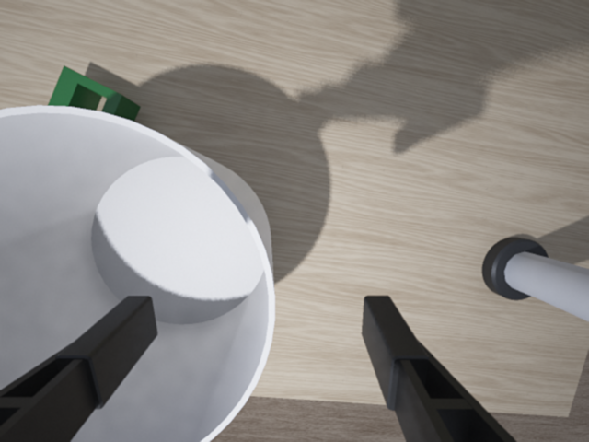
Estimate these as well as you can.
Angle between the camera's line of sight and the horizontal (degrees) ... 81
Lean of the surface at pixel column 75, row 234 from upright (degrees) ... 0
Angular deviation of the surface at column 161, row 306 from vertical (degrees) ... 90
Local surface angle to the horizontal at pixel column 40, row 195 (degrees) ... 90
